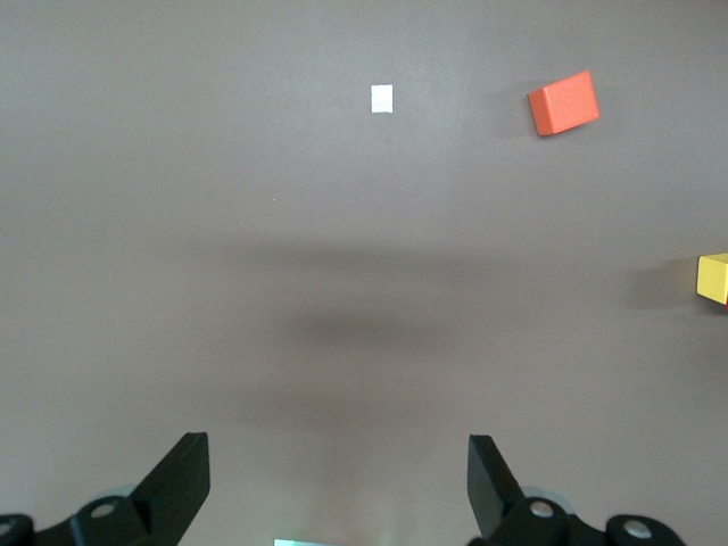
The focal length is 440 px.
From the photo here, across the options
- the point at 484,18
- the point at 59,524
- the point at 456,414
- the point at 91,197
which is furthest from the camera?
the point at 456,414

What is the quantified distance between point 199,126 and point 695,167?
578 millimetres

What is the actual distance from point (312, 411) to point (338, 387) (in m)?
0.053

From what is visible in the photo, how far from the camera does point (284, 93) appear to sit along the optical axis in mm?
498

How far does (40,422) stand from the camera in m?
0.624

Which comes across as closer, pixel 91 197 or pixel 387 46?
pixel 387 46

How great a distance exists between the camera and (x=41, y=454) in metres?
0.639

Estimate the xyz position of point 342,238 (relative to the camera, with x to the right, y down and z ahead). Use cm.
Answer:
(-3.0, -4.9, 54.1)

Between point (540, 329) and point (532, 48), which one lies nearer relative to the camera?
point (532, 48)

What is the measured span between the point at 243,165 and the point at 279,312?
18.7 centimetres

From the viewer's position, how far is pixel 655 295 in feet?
1.807

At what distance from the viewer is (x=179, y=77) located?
495 mm

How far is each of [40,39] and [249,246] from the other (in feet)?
1.049

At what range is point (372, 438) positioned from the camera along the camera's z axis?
617 mm

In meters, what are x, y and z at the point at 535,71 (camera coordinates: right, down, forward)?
(0.186, -0.229, 0.485)

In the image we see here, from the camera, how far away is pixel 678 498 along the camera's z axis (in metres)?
0.633

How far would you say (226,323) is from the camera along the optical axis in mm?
576

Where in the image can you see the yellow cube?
[716, 279]
